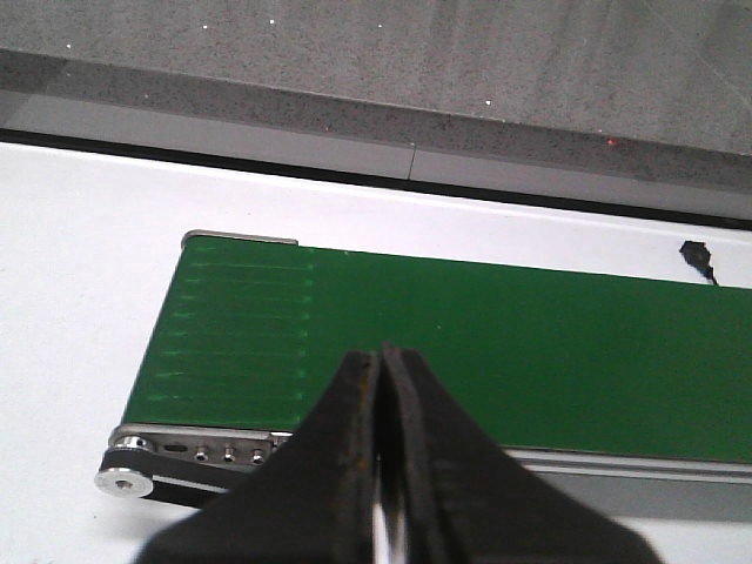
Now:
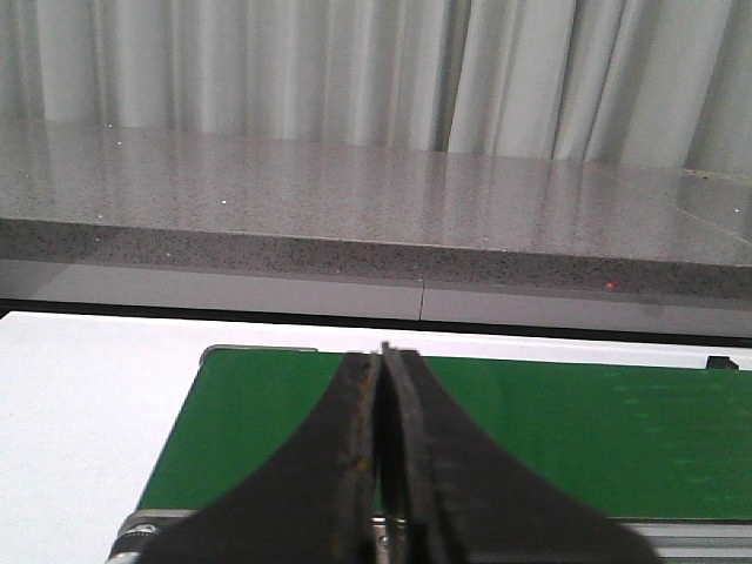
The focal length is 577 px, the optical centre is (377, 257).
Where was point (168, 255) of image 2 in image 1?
[146, 97]
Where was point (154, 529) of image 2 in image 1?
[142, 444]
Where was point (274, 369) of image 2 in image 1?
[254, 262]
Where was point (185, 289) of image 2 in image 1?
[166, 132]
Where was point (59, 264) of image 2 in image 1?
[30, 97]
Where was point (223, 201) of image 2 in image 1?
[205, 25]
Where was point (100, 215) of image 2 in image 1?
[68, 44]
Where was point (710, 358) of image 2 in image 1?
[685, 243]
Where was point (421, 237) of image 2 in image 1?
[418, 97]
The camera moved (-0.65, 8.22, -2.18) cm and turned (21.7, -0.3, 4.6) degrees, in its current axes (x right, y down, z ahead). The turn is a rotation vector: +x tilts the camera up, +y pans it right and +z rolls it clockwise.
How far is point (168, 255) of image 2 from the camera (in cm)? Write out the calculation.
Match in image 1: (146, 97)
Lens distortion: small
Corrected for the turn = (146, 97) rotated by (-21.7, 0.3, -4.6) degrees = (152, 338)
Shift in y = 338 - 255 = 83 px
Pixels from centre = 338 - 257 = 81 px
Depth = (focal length × move down - pixels from centre × move ahead) / shift = (577 × 8.22 - 81 × (-2.18)) / 83 = (4742.94 - (-176.58)) / 83 = 4919.52 / 83 = 59.3 cm
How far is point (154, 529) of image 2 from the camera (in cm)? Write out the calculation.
Match in image 1: (142, 444)
Lens distortion: small
Corrected for the turn = (142, 444) rotated by (-21.7, 0.3, -4.6) degrees = (119, 760)
Shift in y = 760 - 529 = 231 px
Pixels from centre = 760 - 257 = 503 px
Depth = (focal length × move down - pixels from centre × move ahead) / shift = (577 × 8.22 - 503 × (-2.18)) / 231 = (4742.94 - (-1096.54)) / 231 = 5839.48 / 231 = 25.3 cm
